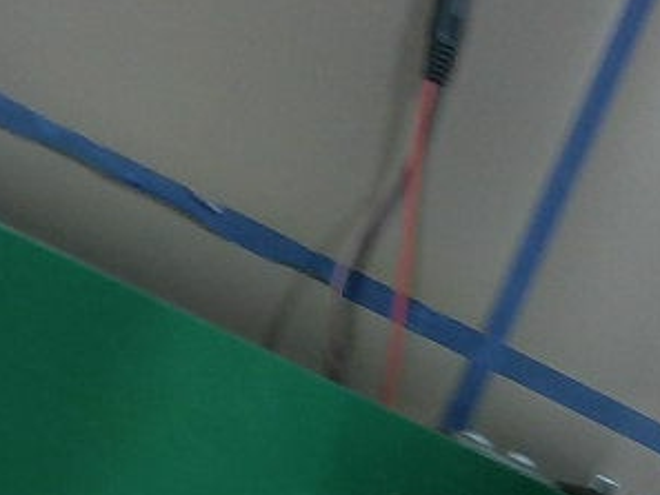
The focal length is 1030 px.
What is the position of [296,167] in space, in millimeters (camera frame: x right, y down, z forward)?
(-11, -26, 344)

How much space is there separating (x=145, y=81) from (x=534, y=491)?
17.4 centimetres

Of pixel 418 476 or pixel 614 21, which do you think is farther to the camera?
pixel 614 21

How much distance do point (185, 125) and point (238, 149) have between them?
0.063 feet

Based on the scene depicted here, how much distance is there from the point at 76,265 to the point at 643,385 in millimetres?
214

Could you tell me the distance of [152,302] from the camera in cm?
25.9

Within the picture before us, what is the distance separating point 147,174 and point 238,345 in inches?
3.51

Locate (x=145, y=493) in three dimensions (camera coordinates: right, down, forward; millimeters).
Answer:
(-47, 63, 255)

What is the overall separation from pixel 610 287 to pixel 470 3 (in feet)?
0.360

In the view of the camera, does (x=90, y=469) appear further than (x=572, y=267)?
No

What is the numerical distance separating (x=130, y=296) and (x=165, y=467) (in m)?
0.045

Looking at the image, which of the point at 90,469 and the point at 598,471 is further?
the point at 598,471

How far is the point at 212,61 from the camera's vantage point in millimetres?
339

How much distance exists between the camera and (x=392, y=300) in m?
0.349

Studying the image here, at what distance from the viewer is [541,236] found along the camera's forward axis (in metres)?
0.366

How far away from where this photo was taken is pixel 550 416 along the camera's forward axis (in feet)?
1.182

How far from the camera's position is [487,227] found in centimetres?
36.0

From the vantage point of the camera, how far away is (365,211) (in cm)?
34.9

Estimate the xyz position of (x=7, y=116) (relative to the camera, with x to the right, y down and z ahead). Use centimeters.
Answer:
(-10.1, -4.1, 31.8)

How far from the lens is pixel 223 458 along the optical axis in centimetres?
26.1

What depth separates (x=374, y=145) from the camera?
352 millimetres
